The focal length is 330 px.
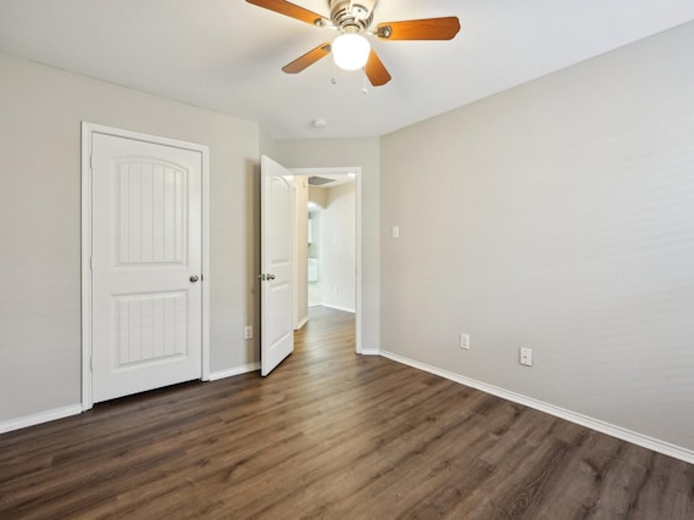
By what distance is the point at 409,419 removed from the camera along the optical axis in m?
2.21

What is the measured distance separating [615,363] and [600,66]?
6.10 feet

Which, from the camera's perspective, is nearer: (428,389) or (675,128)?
(675,128)

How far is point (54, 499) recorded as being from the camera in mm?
1493

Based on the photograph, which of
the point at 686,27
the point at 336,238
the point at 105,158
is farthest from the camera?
the point at 336,238

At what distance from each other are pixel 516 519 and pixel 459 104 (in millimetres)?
2768

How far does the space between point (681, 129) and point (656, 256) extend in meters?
0.70

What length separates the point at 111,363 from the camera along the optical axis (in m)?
2.40

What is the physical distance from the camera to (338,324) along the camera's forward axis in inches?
195

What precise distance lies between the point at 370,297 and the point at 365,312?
0.56 ft

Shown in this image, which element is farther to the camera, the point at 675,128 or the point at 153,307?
the point at 153,307

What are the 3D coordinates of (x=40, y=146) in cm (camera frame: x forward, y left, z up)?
(212, 199, 74)

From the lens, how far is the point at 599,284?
6.84 ft

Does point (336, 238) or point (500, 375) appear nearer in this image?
point (500, 375)

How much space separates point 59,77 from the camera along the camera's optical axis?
2181 mm

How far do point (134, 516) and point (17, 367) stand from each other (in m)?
1.41

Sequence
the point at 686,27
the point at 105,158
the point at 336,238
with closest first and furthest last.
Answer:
the point at 686,27, the point at 105,158, the point at 336,238

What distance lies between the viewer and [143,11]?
65.8 inches

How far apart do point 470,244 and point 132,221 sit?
8.80ft

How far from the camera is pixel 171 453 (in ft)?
6.02

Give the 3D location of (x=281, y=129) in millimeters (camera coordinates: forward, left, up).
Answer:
(3289, 665, 1315)

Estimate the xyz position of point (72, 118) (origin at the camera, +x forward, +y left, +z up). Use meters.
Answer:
(2.23, 1.88, 0.97)

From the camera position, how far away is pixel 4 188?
2.01m
